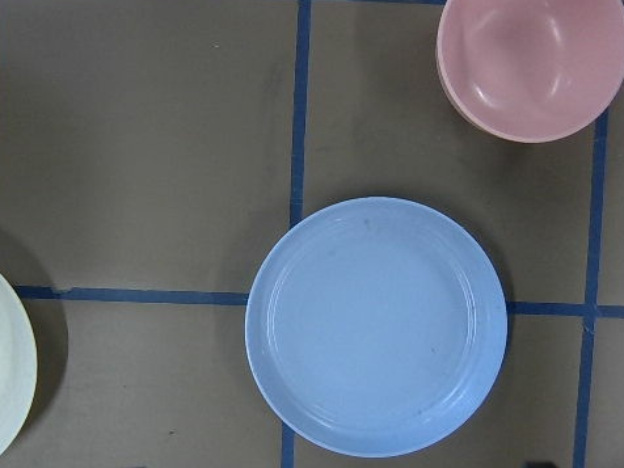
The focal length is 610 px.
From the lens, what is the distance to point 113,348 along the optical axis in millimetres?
475

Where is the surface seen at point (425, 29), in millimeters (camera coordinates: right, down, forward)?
(89, -160, 484)

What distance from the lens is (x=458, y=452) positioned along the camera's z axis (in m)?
0.493

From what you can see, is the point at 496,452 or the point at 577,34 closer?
the point at 577,34

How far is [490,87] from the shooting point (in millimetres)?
479

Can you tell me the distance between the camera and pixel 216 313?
480 millimetres

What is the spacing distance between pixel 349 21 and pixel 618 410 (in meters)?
0.382

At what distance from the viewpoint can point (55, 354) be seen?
1.548 feet

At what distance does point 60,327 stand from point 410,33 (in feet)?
1.182

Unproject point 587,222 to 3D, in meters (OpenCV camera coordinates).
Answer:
(0.221, -0.009, 0.495)

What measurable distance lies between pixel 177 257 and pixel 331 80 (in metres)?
0.184

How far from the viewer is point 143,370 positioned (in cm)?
47.7

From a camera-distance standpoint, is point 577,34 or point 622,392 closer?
point 577,34

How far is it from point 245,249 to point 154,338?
4.02 inches

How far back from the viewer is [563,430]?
0.498 metres

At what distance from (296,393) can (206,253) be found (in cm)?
13.2

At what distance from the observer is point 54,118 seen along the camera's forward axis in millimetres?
469

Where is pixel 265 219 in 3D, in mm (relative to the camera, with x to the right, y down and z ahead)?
(-37, -11, 480)

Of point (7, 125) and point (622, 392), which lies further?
point (622, 392)

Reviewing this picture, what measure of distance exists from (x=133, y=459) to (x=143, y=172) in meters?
0.230

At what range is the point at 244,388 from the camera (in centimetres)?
48.2
